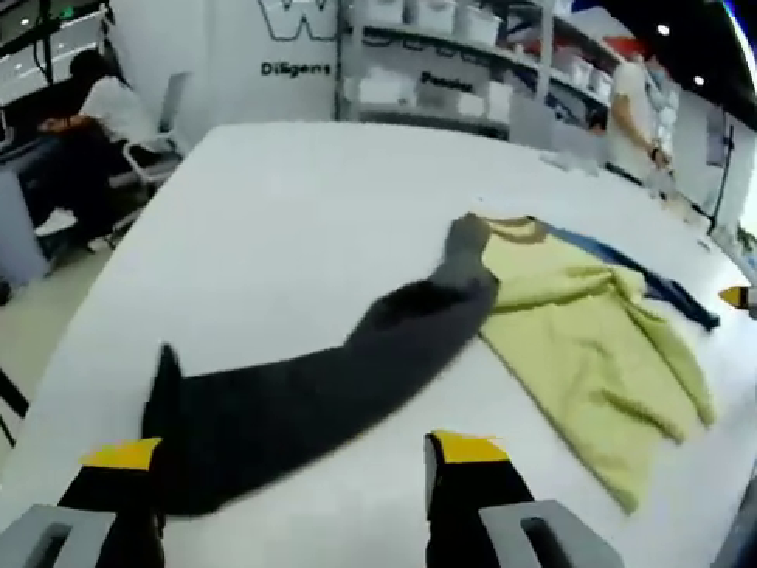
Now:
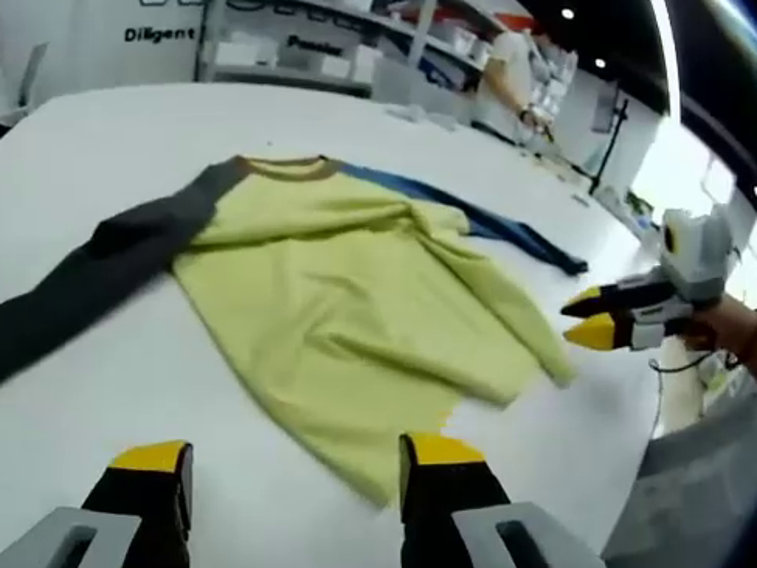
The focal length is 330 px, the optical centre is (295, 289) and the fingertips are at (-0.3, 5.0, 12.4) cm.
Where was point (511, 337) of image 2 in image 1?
[680, 386]
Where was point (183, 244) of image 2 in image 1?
[488, 307]
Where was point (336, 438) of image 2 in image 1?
[609, 467]
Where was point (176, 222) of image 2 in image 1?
[481, 289]
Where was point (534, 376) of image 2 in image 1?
[693, 419]
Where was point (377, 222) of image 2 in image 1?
[596, 288]
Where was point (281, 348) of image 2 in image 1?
[574, 400]
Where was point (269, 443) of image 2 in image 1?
[576, 473]
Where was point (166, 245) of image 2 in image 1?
[480, 309]
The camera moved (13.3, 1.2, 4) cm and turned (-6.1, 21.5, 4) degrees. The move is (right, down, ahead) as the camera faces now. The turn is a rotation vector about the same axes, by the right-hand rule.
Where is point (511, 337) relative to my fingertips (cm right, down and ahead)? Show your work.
Match in image 1: (680, 386)
Lens distortion: too large to triangulate
Depth by eye ≈ 23.3 cm
Right of the camera ≈ 18.1 cm
Down from the camera ≈ 4.0 cm
From the fingertips = (right, down, depth) - fingertips = (18.1, 4.0, 23.3) - (-0.3, 5.0, 12.4) = (18.4, -1.0, 10.9) cm
Between the fingers? no
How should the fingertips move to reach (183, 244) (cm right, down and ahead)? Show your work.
Match in image 1: (488, 307)
Lens distortion: too large to triangulate
Depth by eye ≈ 21.8 cm
Right of the camera ≈ -7.7 cm
Down from the camera ≈ -3.1 cm
From the fingertips = (right, down, depth) - fingertips = (-7.7, -3.1, 21.8) - (-0.3, 5.0, 12.4) = (-7.4, -8.1, 9.4) cm
Between the fingers? no
